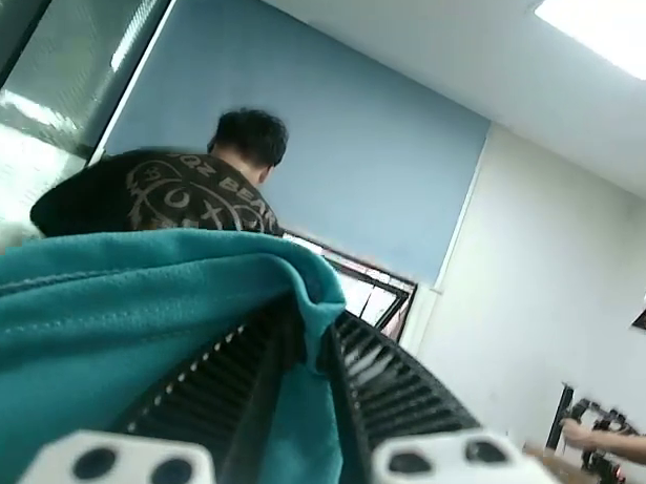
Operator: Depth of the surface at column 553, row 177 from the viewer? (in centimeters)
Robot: 233.5 centimeters
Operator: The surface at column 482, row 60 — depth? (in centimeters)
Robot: 197.7 centimeters
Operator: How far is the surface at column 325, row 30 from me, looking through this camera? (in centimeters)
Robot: 207.3 centimeters
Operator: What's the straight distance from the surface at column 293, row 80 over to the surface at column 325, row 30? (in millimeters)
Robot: 289 millimeters
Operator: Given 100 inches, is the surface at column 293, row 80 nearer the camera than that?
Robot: yep
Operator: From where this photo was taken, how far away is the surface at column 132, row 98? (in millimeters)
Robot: 1780 millimeters
